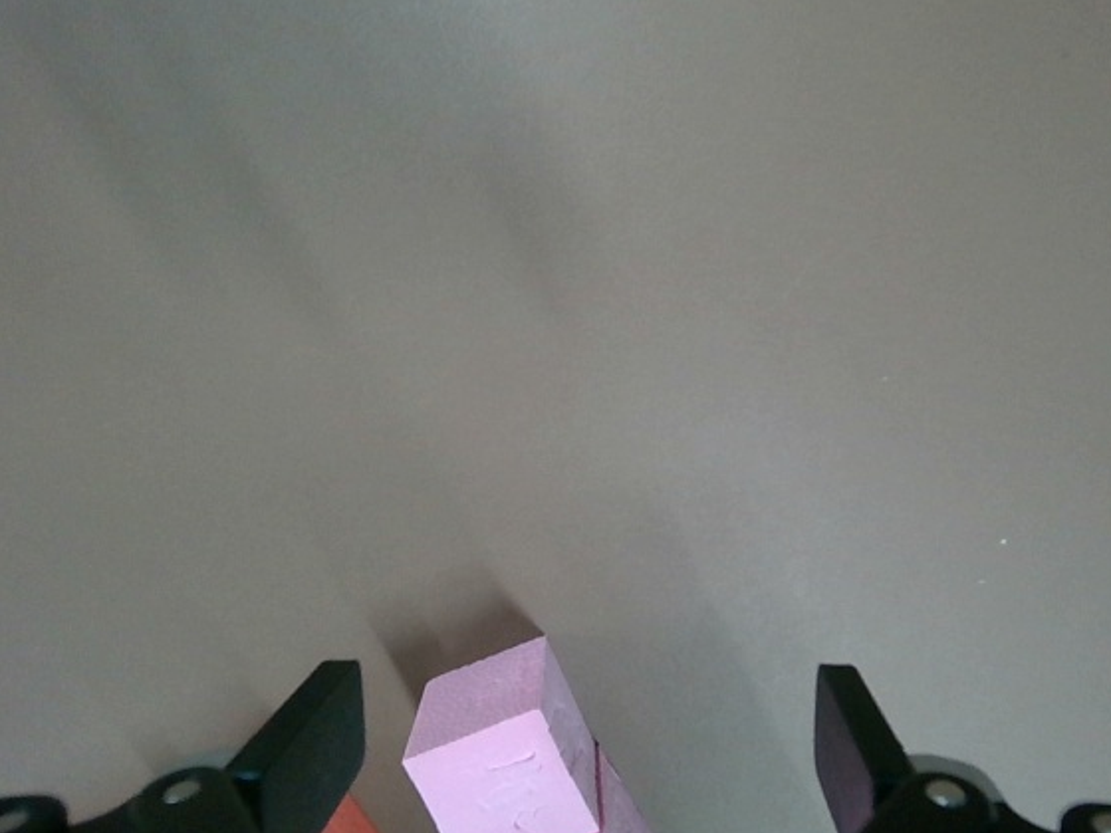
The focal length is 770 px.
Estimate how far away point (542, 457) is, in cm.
33.6
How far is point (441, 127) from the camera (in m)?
0.304
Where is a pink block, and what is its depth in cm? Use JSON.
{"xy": [500, 750], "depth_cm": 29.8}
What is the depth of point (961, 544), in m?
0.361
